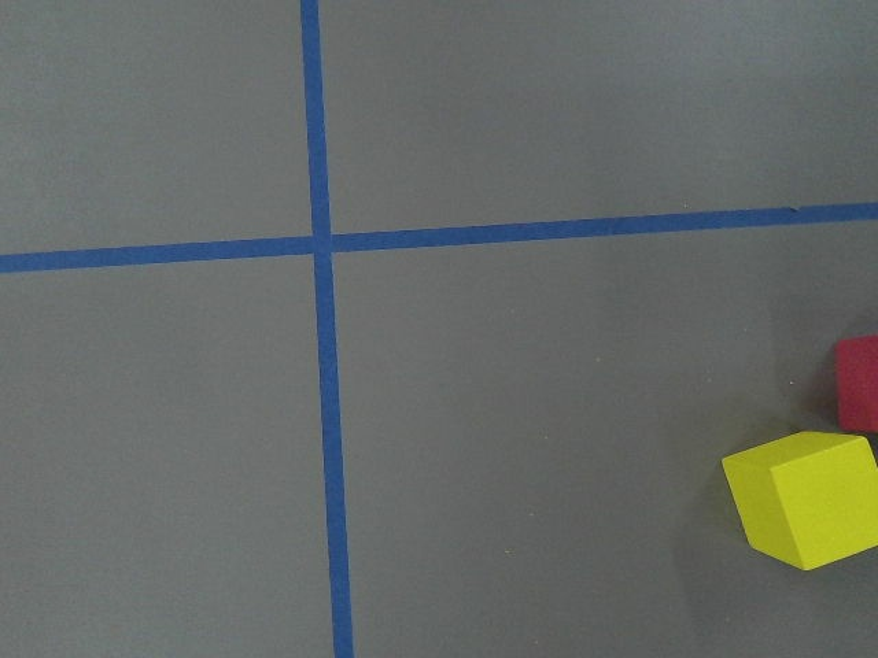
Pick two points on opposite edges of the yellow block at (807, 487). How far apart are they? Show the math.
Actual size: about 6.5 cm
Edge pixels: (790, 436), (831, 561)
Size in the image = sqrt((831 - 790)^2 + (561 - 436)^2) = 132 px
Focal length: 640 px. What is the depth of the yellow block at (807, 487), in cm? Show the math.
Depth = focal length * actual size / size in the image = 640 * 6.5 / 132 = 31.5 cm
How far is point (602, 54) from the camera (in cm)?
36.5
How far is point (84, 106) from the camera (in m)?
0.35
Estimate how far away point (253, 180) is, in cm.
35.1
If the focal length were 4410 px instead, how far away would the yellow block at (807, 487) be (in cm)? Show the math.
Depth = focal length * actual size / size in the image = 4410 * 6.5 / 132 = 217.2 cm
